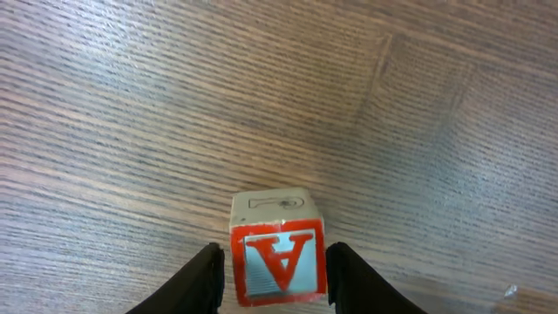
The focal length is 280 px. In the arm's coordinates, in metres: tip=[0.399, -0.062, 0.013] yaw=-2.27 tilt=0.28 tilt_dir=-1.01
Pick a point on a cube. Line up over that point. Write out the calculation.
Cube: at (279, 267)
Going straight down, the gripper lands at: (277, 257)
Gap right in the picture: about -0.001 m
Gap up in the picture: about 0.004 m
Picture right, in the arm's axes = (cos(yaw), sin(yaw)) = (cos(-2.27), sin(-2.27)) = (-0.644, -0.765)
Picture up, in the arm's axes = (-sin(yaw), cos(yaw)) = (0.765, -0.644)
Move = gap right * picture right + gap up * picture up = -0.001 * (-0.644, -0.765) + 0.004 * (0.765, -0.644) = (0.004, -0.002) m
Goal = tip + move = (0.399, -0.062) + (0.004, -0.002) = (0.403, -0.064) m
Distance to move = sqrt(0.004^2 + (-0.002)^2) = 0.004 m
Lined up already (within 0.02 m)? 0.004 < 0.02, so yes
